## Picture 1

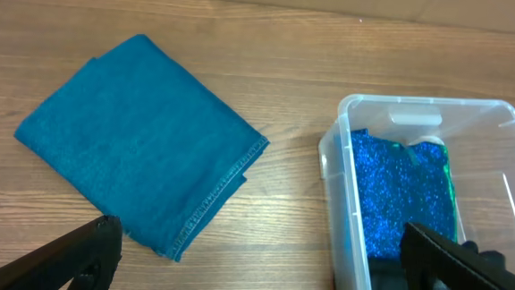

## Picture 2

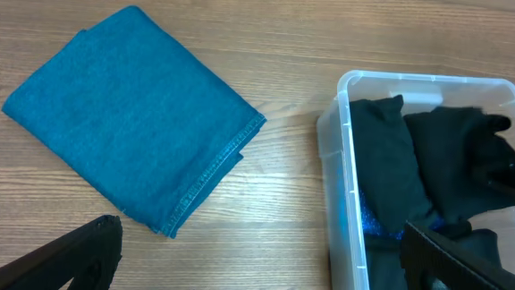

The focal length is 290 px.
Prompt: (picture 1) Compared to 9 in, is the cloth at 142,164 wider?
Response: Yes.

